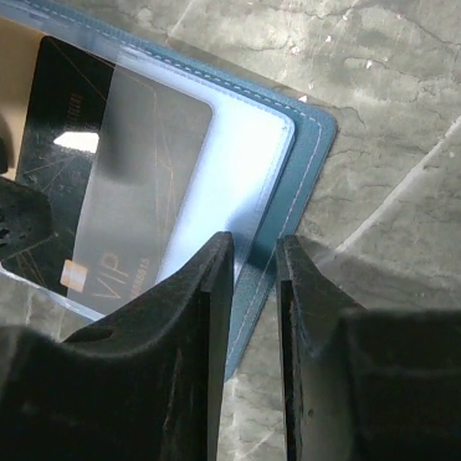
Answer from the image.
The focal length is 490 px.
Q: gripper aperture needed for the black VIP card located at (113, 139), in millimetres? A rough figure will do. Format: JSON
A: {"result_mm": 55}
